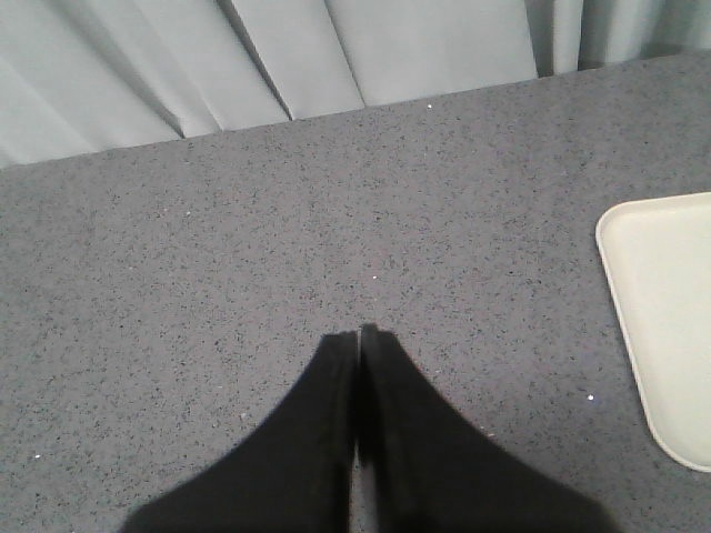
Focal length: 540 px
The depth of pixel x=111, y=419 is 490 mm.
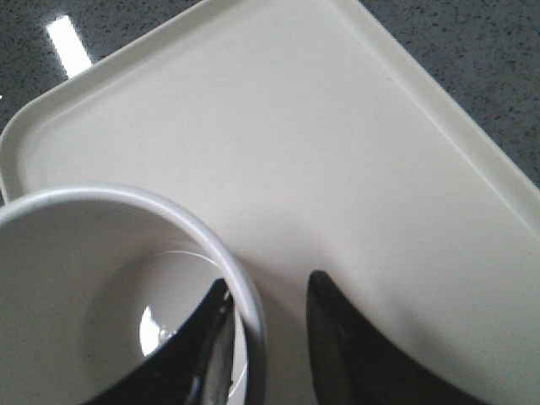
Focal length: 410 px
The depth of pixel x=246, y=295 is 100 mm.
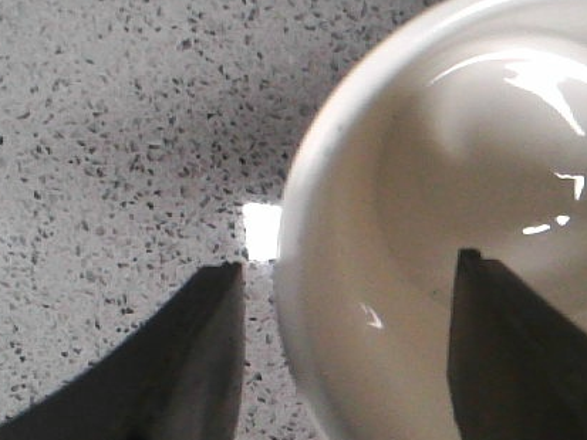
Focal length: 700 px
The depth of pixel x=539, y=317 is 95 mm.
